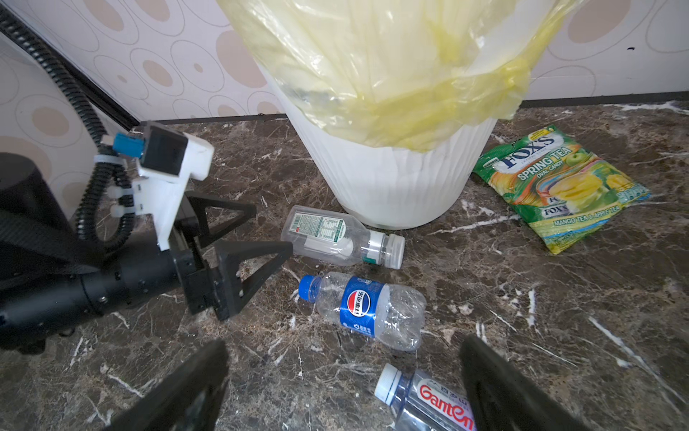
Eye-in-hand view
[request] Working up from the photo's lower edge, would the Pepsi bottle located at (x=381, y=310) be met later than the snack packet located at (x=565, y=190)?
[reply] no
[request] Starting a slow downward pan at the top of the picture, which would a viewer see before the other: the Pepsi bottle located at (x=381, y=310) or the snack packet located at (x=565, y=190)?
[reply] the snack packet
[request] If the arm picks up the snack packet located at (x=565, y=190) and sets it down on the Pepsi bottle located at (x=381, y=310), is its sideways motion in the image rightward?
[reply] no
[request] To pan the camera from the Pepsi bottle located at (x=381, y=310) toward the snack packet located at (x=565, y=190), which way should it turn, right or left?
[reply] right
